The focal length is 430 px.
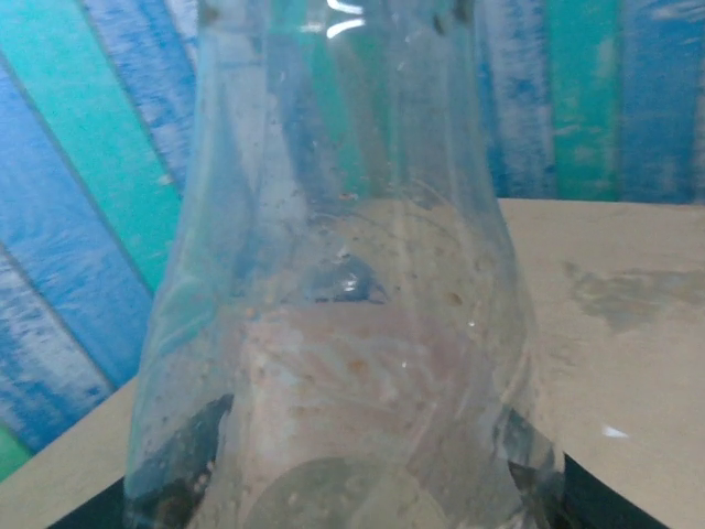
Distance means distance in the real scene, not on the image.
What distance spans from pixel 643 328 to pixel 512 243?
0.628 ft

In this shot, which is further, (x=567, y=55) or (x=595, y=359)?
(x=567, y=55)

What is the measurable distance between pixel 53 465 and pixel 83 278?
0.191 metres

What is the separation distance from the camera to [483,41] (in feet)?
1.942

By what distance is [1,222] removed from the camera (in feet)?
1.358

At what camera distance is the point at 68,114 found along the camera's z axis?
44.7 centimetres

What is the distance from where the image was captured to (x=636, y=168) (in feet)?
1.852

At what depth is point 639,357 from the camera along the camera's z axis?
1.121 feet

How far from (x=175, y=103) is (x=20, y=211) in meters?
0.213

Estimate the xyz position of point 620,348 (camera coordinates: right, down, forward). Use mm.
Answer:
(221, 70, 354)

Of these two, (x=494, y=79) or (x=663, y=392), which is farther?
(x=494, y=79)

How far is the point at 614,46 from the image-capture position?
0.506 m

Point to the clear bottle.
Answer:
(353, 331)

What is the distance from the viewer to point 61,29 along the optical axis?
43.3 centimetres

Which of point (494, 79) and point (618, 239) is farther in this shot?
point (494, 79)

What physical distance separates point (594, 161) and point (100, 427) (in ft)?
2.271

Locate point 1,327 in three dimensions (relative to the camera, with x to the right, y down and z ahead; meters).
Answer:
(-0.351, 0.062, 0.423)

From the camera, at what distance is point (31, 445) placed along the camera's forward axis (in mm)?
450
